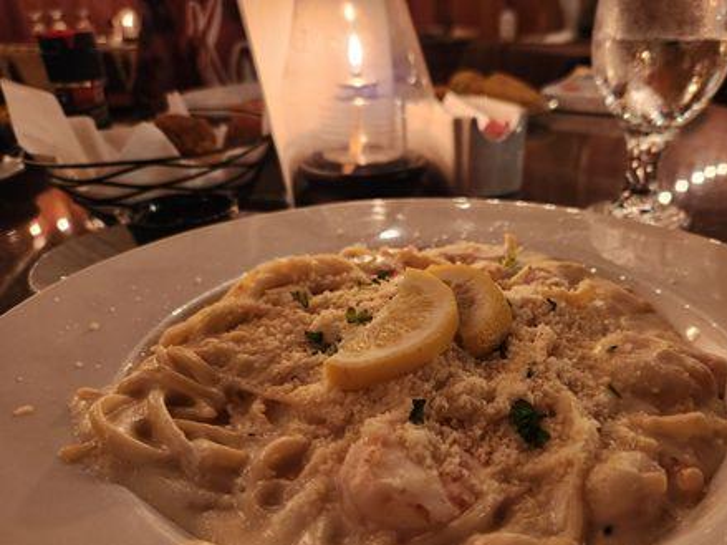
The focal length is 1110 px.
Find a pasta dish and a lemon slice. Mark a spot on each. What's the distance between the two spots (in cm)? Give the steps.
Pasta dish: at (418, 419), depth ~ 35.9 cm
Lemon slice: at (398, 335), depth ~ 36.8 cm
Difference across the image ~ 2.8 cm
Depth difference = 36.8 - 35.9 = 0.9 cm
Straight-line distance = sqrt(difference across the image**2 + depth difference**2) = sqrt(2.8**2 + 0.9**2) = 2.9 cm
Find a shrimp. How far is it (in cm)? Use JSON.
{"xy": [396, 481], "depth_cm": 33.7}
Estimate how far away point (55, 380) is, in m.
0.372
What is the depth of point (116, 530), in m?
0.317
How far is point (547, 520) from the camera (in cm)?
34.6
